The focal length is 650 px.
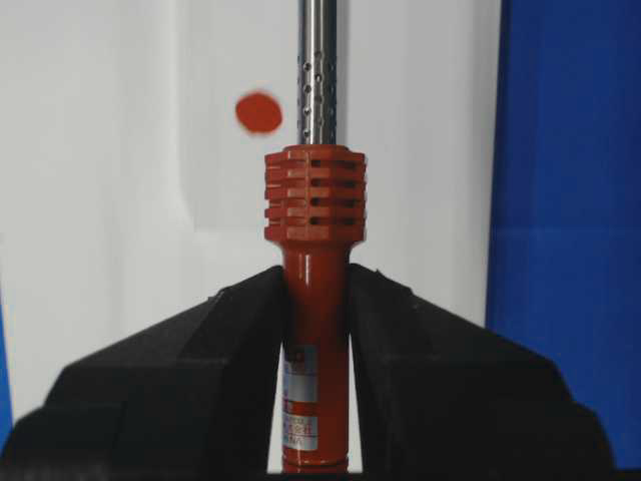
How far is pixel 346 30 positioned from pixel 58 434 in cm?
25.5

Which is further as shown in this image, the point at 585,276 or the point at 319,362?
the point at 585,276

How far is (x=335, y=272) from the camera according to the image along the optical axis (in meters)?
0.152

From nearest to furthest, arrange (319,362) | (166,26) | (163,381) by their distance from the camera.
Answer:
1. (163,381)
2. (319,362)
3. (166,26)

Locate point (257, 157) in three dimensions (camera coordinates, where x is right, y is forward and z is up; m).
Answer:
(-0.027, 0.296, 0.042)

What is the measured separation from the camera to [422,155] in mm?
309

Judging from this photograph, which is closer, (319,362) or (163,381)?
(163,381)

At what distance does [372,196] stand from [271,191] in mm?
160

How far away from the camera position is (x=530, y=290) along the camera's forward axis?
333 mm

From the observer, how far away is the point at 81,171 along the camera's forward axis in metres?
0.288

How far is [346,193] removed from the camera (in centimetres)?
14.9

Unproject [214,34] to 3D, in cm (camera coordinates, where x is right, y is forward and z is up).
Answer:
(-4.4, 28.3, 9.4)

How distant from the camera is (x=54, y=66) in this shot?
0.278m

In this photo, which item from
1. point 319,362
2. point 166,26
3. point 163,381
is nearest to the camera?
point 163,381

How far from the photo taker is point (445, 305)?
0.326m

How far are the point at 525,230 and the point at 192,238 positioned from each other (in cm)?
16.4

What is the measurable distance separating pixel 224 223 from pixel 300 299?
157 millimetres

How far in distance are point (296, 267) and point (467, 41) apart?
196 millimetres

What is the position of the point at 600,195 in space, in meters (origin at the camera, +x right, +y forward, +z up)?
(0.144, 0.329, 0.027)

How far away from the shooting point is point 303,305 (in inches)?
5.95

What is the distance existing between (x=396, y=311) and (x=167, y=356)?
4.1cm

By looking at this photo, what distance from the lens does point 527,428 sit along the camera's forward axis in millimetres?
73
